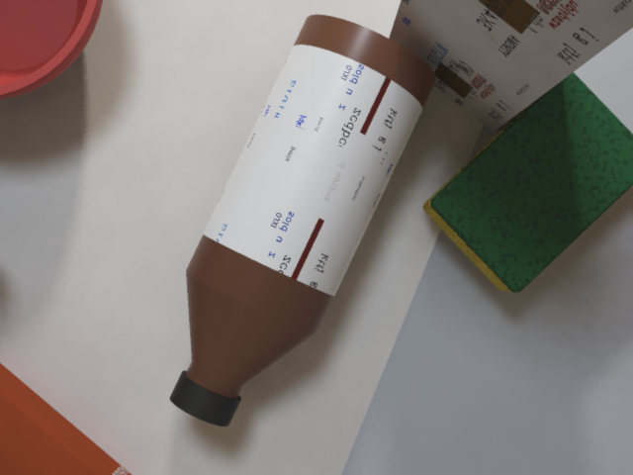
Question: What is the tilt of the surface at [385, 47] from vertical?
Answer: 79°

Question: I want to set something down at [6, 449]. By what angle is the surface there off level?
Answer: 0°

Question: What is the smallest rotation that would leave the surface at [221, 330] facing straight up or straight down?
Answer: 31°

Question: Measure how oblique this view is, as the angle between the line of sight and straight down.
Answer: 2°

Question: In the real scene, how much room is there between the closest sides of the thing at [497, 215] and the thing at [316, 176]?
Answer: 2.2 cm

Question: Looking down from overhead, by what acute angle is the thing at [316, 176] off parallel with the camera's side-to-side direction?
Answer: 65°

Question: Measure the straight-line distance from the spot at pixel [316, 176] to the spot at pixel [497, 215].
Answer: 9.0 cm

